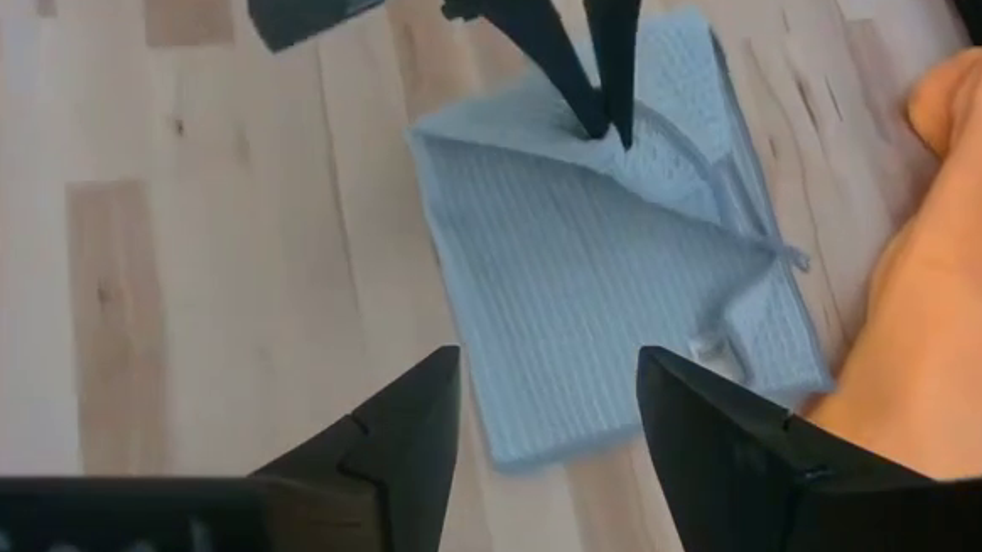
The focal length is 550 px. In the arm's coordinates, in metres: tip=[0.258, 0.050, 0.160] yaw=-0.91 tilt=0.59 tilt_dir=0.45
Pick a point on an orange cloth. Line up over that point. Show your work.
Orange cloth: at (937, 380)
Spot straight below the gripper: (473, 381)
Offset right in the picture ~ 0.241 m
Offset up in the picture ~ 0.000 m
Picture right, in the arm's axes = (cos(yaw), sin(yaw)) = (cos(-0.91), sin(-0.91)) = (0.614, -0.790)
Picture up, in the arm's axes = (-sin(yaw), cos(yaw)) = (0.790, 0.614)
Move = offset right * picture right + offset up * picture up = 0.241 * (0.614, -0.790) + 0.000 * (0.790, 0.614) = (0.148, -0.190) m
Target = tip + move = (0.258, 0.050) + (0.148, -0.190) = (0.406, -0.140) m
Distance to move = sqrt(0.148**2 + (-0.190)**2) = 0.241 m
Lined up before the move (within 0.02 m)? 0.241 >= 0.02, so no
